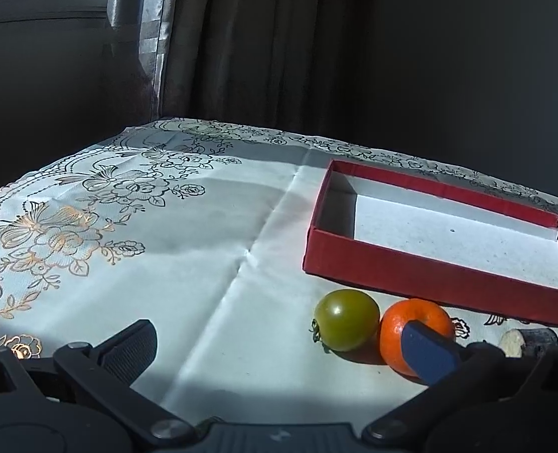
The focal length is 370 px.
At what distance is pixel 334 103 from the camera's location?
1.261 metres

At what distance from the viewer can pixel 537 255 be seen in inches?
13.28

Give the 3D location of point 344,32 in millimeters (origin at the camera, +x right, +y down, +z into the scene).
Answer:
(221, -663, 1133)

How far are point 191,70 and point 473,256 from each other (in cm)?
61.7

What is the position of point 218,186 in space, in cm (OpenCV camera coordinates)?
(-6.3, -4.2, 38.3)

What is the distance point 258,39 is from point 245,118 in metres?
0.193

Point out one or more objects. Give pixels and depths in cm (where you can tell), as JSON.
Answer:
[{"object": "orange mandarin", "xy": [394, 326]}, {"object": "green tomato", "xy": [347, 319], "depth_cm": 18.6}]

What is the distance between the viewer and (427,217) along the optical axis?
0.376m

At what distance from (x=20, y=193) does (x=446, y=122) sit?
1.269 meters

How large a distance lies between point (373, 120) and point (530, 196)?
2.704 ft

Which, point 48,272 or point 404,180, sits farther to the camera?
point 404,180

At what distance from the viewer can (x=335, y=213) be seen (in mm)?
354

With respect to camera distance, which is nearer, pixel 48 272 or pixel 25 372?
pixel 25 372

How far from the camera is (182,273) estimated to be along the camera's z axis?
244mm

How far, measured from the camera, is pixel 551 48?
0.926 m

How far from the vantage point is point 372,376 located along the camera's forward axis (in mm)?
182

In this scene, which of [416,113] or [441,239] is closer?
[441,239]

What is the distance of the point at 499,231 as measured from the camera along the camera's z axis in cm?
37.2
